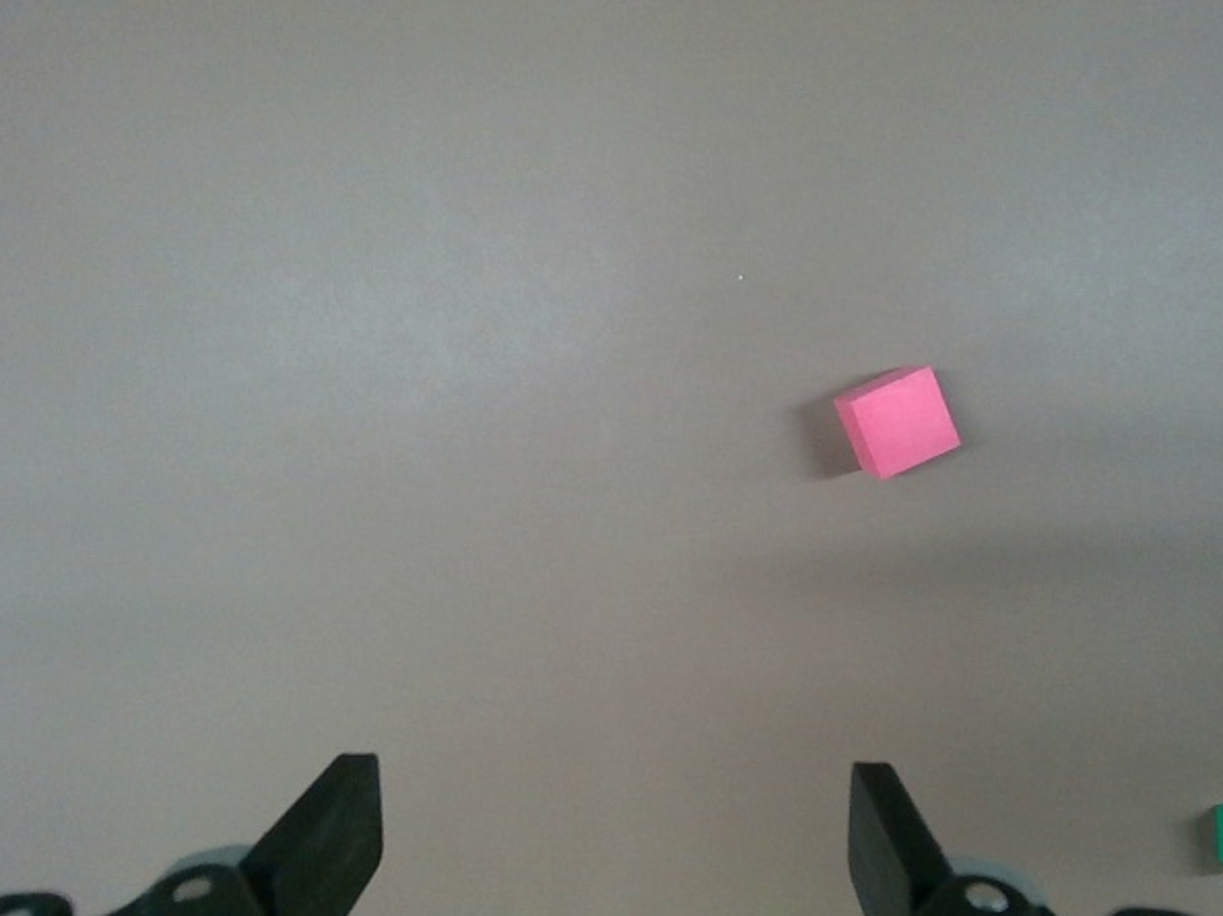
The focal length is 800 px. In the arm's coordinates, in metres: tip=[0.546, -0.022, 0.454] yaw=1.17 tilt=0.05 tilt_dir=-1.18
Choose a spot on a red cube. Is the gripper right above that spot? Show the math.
Red cube: pixel (900, 421)
Where the gripper would land: (673, 512)
Error right in the picture ≈ 0.156 m
Error up in the picture ≈ 0.067 m
Picture right, in the arm's axes = (cos(yaw), sin(yaw)) = (cos(1.17), sin(1.17)) = (0.390, 0.921)
Picture up, in the arm's axes = (-sin(yaw), cos(yaw)) = (-0.921, 0.390)
Move = error right · picture right + error up · picture up = 0.156 · (0.390, 0.921) + 0.067 · (-0.921, 0.390) = (-0.001, 0.170) m
New position = tip + move = (0.546, -0.022) + (-0.001, 0.170) = (0.545, 0.148) m
Distance to move = √((-0.001)² + 0.170²) = 0.170 m
Lined up (within 0.02 m)? 0.170 ≥ 0.02, so no
